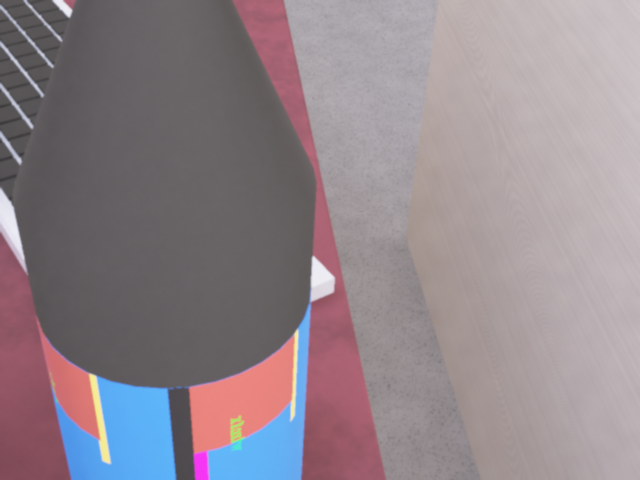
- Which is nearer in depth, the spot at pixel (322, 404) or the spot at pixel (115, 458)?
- The spot at pixel (115, 458).
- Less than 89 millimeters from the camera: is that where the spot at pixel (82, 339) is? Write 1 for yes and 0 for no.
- 0
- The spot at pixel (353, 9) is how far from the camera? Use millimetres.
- 2394 millimeters.
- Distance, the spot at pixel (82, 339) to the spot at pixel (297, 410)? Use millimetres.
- 75 millimeters.
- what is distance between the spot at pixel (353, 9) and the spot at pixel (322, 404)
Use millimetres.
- 2098 millimeters.
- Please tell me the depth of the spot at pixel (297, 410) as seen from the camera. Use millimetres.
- 266 millimeters.
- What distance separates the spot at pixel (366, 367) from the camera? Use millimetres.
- 1411 millimeters.
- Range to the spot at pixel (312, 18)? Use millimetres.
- 2342 millimeters.
